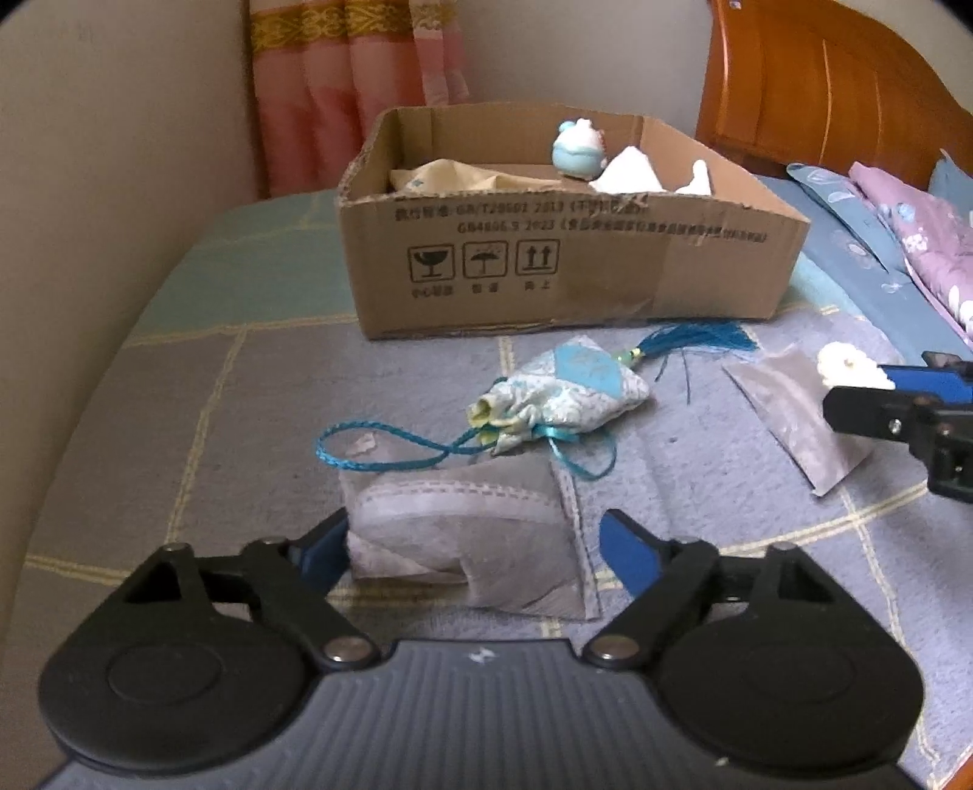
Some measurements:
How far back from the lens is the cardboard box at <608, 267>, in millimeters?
Depth: 207 millimeters.
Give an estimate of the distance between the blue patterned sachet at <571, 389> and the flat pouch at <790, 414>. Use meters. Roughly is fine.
Roughly 0.11 meters.
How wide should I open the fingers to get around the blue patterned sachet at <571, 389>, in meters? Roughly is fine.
Around 0.04 meters across.
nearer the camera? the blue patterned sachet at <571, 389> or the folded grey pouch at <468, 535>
The folded grey pouch is closer.
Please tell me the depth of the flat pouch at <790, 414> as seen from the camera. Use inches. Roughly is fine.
7 inches.
